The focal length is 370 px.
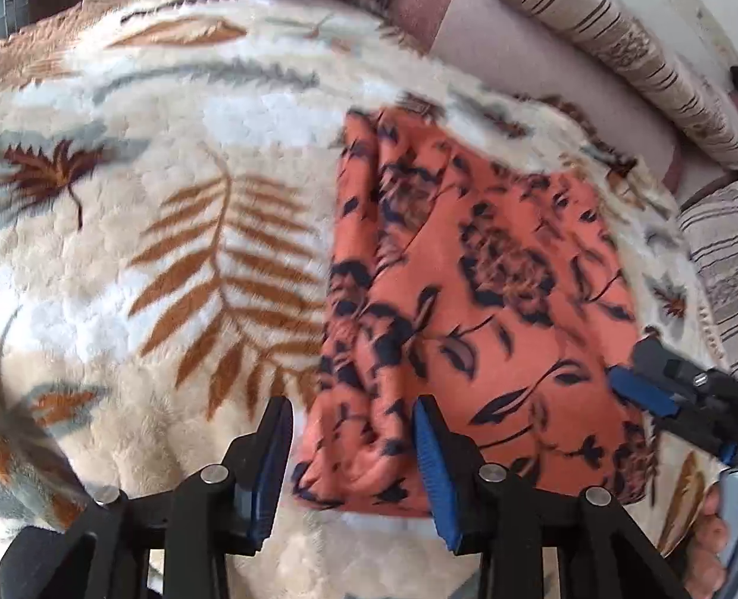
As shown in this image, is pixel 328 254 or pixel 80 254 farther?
pixel 328 254

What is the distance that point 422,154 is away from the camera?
227mm

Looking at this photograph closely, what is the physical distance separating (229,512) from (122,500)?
2.6 centimetres

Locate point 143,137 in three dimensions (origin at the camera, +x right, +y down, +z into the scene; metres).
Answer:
(-0.155, -0.115, 0.202)

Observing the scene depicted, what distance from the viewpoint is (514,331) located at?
0.177m

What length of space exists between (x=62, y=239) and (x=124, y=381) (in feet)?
0.307

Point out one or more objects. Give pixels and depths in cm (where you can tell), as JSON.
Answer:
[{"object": "striped bolster", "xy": [613, 39]}, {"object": "cream fleece blanket", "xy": [112, 271], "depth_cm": 14.6}]

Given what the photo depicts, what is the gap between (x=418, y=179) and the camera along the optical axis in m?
0.208

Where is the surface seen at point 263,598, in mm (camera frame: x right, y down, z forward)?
(-45, 133, 117)

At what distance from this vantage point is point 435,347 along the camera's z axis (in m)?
0.157

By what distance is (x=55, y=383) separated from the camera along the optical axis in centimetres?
10.9

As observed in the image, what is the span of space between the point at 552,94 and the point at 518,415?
64.6 cm

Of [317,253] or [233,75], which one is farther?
[233,75]

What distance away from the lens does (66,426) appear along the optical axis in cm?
10.4

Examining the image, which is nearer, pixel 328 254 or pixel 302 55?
pixel 328 254

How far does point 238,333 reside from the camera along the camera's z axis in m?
0.158

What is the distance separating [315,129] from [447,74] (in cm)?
34.0

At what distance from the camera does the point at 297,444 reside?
14.5cm
